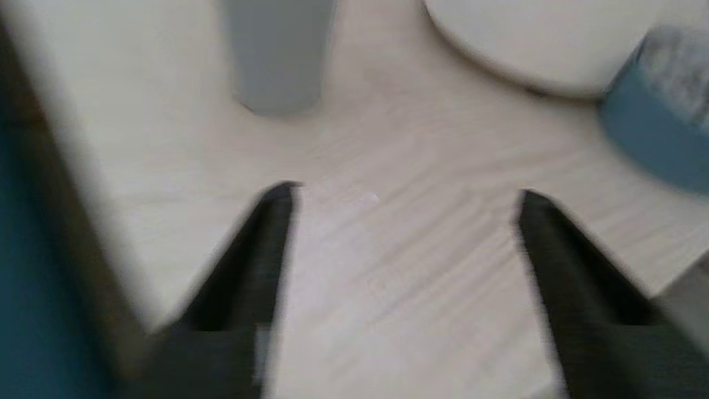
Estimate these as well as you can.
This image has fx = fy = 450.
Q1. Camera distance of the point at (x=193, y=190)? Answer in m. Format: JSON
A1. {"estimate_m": 0.263}

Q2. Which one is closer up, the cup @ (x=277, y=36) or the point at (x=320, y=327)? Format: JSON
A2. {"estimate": "point at (x=320, y=327)"}

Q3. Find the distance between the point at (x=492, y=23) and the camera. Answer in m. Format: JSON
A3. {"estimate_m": 0.332}

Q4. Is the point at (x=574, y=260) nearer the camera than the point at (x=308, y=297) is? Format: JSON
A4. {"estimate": true}

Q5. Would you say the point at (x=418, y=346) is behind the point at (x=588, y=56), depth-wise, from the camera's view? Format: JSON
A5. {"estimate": false}

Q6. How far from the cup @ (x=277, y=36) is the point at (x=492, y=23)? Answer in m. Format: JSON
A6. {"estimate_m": 0.170}

